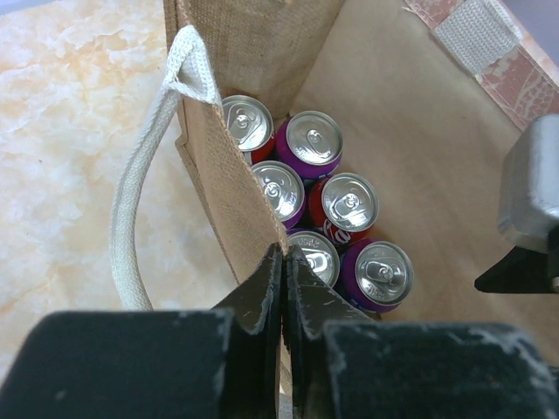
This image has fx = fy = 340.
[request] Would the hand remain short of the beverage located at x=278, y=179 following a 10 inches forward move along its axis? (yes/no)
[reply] No.
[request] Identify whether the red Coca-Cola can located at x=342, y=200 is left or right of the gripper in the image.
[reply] right
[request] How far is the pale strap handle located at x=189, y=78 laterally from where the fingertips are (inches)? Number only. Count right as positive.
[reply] -1.6
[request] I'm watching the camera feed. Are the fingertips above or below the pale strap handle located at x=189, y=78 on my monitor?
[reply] Below.
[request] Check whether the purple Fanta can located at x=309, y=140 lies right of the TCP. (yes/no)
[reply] Yes.
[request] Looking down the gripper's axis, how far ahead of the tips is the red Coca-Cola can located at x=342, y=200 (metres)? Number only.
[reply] 0.115
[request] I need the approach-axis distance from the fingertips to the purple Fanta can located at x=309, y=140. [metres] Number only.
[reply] 0.163
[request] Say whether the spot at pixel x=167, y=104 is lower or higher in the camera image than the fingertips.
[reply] Higher.
